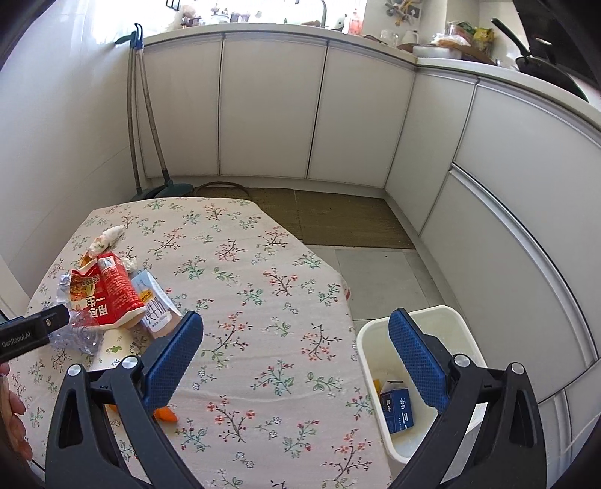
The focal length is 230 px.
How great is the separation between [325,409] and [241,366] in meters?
0.113

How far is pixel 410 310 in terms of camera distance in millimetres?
657

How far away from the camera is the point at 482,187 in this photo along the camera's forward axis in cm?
47.7

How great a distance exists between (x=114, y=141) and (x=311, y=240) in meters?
0.879

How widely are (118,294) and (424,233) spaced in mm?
897

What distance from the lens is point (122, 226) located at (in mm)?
367

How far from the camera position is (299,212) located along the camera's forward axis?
0.979 metres

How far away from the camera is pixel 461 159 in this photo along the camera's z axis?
21.72 inches

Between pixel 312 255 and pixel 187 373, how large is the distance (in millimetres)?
285

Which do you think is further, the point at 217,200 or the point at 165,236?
the point at 217,200

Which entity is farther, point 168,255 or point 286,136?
point 286,136

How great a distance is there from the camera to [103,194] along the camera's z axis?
0.615 metres

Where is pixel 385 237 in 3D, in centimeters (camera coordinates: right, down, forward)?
(37.7, -4.6, 92.0)

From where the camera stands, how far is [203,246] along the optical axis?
0.384 metres

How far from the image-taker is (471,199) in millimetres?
527

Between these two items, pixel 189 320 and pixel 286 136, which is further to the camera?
pixel 286 136

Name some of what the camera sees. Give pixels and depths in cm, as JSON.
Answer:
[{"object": "milk carton", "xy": [156, 301], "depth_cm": 25.8}, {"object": "blue box", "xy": [396, 407], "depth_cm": 38.7}]

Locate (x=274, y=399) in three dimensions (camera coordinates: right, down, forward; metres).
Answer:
(-0.025, 0.172, 0.224)
